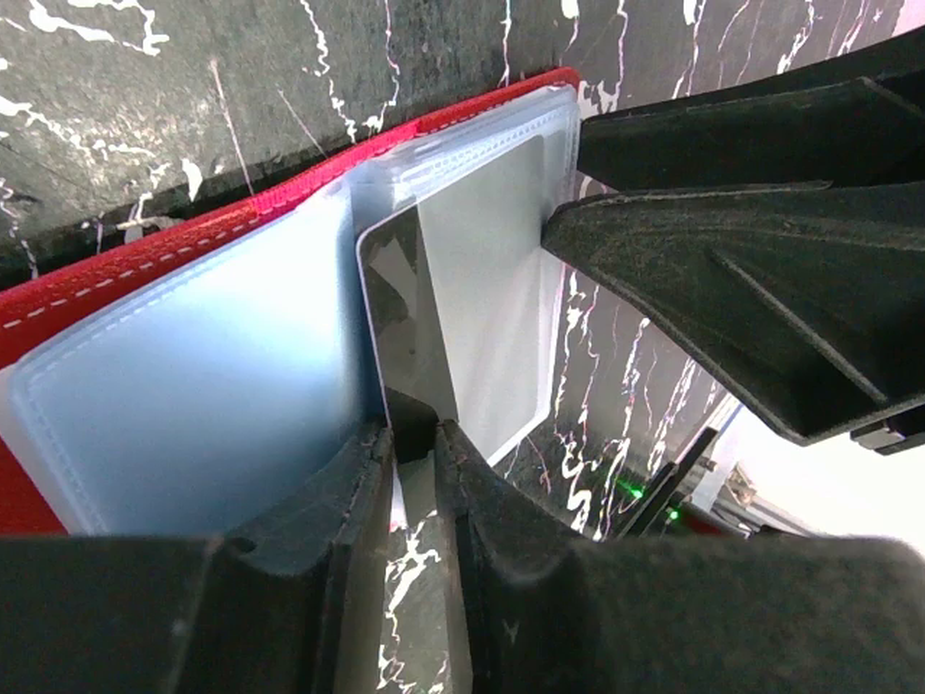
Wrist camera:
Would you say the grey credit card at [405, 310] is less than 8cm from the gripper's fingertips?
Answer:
Yes.
